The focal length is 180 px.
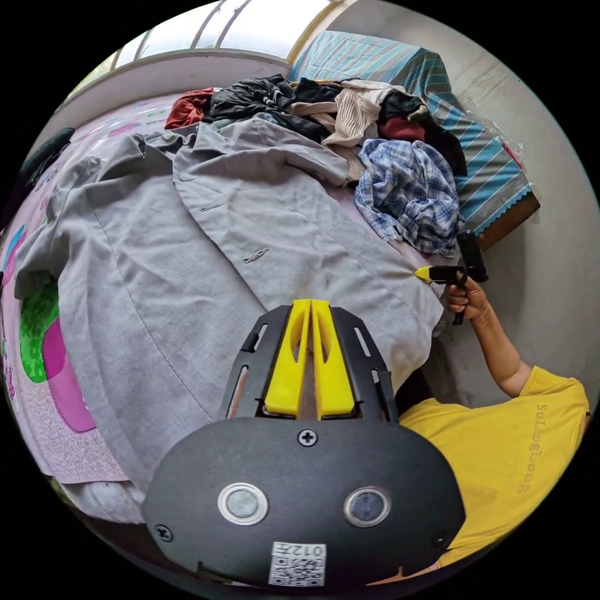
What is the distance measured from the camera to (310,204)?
284 mm

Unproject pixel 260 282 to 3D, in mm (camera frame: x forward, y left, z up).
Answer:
(185, 47, 25)

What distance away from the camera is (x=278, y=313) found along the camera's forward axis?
0.109 meters

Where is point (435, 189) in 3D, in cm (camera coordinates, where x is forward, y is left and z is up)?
(37.5, -40.0, 35.2)

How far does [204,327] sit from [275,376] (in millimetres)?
108

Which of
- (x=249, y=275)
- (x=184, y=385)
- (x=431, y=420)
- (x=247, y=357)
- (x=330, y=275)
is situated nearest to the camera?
(x=247, y=357)

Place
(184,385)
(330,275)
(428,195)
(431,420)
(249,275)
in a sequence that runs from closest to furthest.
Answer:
1. (184,385)
2. (249,275)
3. (330,275)
4. (431,420)
5. (428,195)

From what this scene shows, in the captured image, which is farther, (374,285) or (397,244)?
(397,244)

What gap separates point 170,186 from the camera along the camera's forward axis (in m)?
0.196

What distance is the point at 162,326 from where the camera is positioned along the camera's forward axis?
12.9 centimetres

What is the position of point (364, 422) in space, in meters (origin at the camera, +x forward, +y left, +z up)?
(0.051, -0.021, -0.040)

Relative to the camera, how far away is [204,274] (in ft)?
0.547

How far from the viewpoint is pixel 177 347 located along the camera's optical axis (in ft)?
0.422

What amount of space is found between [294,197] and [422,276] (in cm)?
28.4

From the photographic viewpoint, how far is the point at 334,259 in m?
0.246

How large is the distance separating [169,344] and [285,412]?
128mm

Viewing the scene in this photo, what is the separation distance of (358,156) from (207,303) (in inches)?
22.15

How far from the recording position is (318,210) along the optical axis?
0.284m

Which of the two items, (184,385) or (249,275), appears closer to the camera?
(184,385)

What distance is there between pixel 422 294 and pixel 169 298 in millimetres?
382

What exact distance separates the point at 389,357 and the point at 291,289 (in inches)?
6.11

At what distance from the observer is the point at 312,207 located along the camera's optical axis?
283mm
